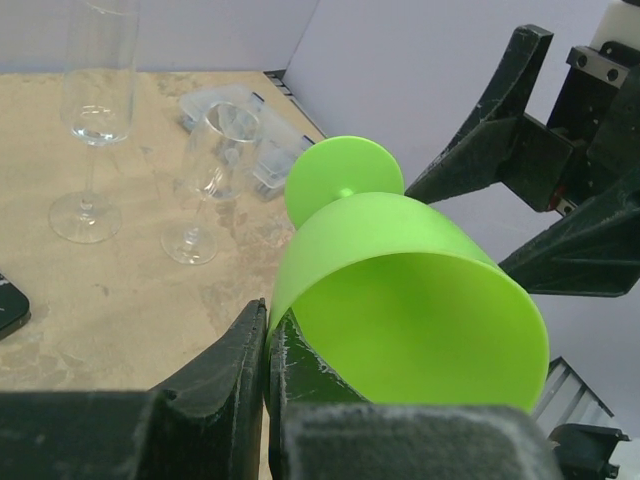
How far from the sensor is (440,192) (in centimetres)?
28.4

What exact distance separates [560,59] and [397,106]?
0.828ft

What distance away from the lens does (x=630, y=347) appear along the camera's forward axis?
23.96 inches

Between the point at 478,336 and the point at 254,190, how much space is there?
1.640 ft

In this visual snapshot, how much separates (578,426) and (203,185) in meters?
0.421

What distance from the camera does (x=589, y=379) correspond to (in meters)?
0.655

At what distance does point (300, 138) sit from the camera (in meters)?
0.682

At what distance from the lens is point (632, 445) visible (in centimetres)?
36.6

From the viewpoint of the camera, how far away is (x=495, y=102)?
262mm

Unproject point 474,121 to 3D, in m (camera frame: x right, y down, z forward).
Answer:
(0.094, -0.072, 0.268)

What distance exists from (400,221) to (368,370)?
6.7 centimetres

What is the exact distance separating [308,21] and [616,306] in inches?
28.06

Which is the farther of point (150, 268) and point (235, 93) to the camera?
point (235, 93)

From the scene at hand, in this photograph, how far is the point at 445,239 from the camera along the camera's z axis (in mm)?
123

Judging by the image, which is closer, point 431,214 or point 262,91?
point 431,214

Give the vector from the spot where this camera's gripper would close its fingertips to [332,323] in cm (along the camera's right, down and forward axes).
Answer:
(2.2, 0.8, 2.8)

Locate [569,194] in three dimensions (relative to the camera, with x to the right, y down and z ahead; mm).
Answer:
(151, -28, 270)

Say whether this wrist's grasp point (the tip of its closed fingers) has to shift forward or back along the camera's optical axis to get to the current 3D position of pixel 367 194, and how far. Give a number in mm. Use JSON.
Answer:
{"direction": "forward", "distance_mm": 18}

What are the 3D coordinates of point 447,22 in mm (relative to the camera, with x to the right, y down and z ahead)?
(194, -332, 668)

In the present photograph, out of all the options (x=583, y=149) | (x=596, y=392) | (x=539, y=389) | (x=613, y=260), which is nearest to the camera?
(x=539, y=389)

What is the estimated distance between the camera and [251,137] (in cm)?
40.0

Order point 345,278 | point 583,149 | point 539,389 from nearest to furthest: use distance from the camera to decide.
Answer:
point 539,389, point 345,278, point 583,149

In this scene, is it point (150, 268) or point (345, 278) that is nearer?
point (345, 278)

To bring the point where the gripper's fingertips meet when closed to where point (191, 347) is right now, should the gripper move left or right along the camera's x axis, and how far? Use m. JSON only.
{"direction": "left", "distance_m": 0.112}

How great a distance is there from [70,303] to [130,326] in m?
0.060

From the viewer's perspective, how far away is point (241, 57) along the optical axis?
0.805m

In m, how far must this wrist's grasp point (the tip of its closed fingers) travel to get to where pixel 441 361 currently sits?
0.065
